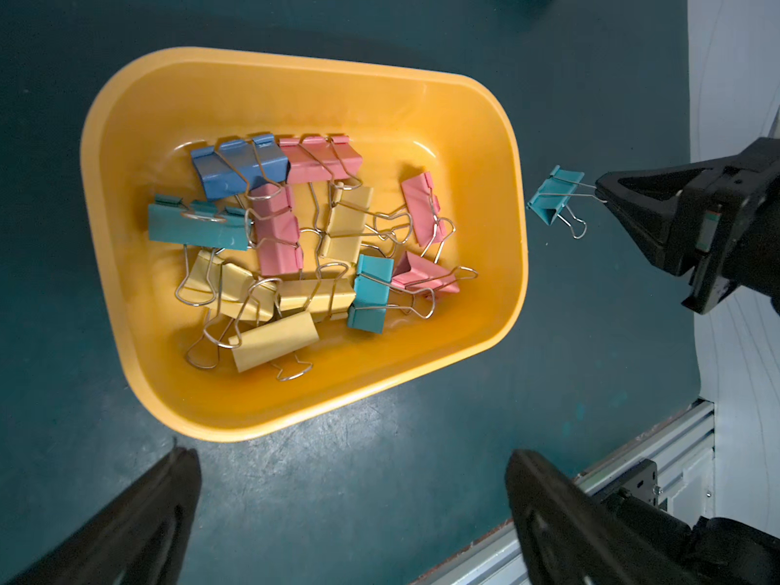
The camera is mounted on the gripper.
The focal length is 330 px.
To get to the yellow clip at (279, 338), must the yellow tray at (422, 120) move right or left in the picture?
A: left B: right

A

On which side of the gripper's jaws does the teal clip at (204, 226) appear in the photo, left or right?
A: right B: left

B

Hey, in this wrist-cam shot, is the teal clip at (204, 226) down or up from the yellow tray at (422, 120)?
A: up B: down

B

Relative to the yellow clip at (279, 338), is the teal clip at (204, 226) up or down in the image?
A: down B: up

B

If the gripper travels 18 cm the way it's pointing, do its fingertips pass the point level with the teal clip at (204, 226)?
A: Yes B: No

A

